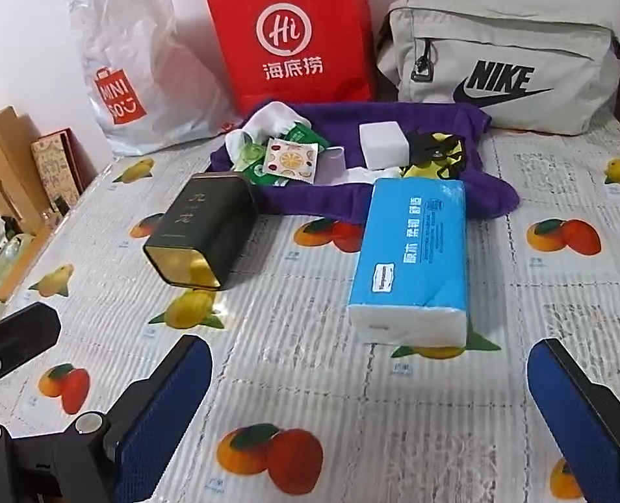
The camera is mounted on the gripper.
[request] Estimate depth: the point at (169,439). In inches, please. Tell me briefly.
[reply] The camera sees the point at (169,439) at a depth of 3.5 in.
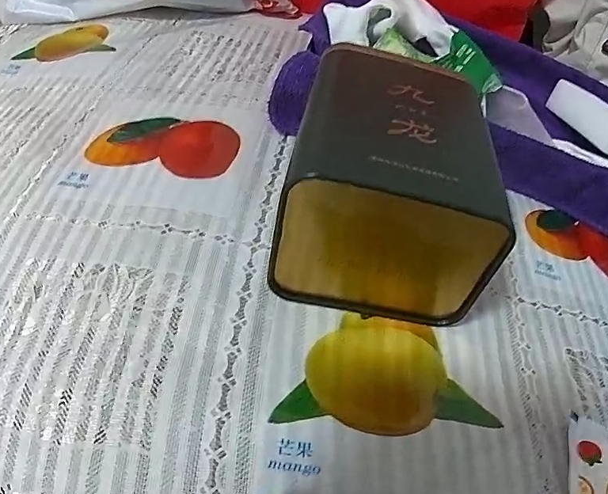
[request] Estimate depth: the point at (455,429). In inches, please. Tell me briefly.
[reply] The camera sees the point at (455,429) at a depth of 6.4 in.
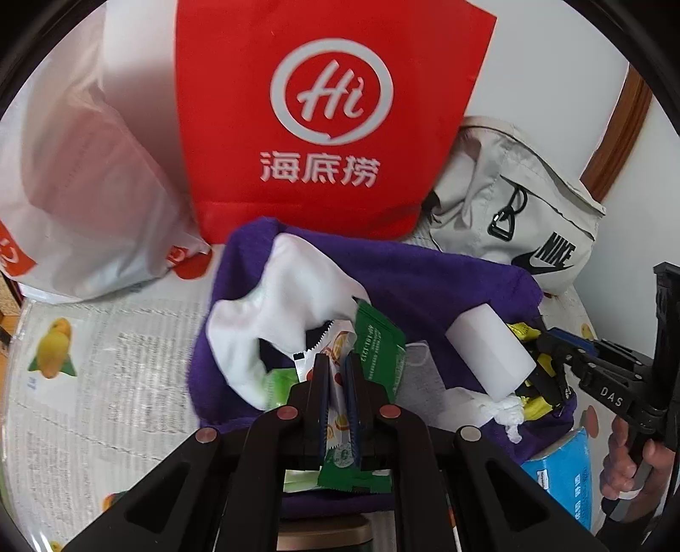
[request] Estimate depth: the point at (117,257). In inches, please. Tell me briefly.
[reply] The camera sees the point at (117,257) at a depth of 6.1 in.
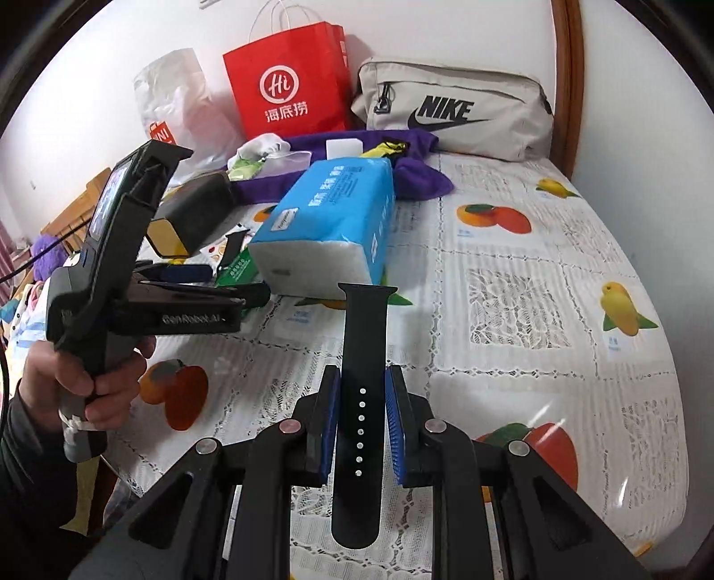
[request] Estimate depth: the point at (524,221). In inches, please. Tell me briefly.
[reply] The camera sees the point at (524,221) at a depth of 10.0 in.
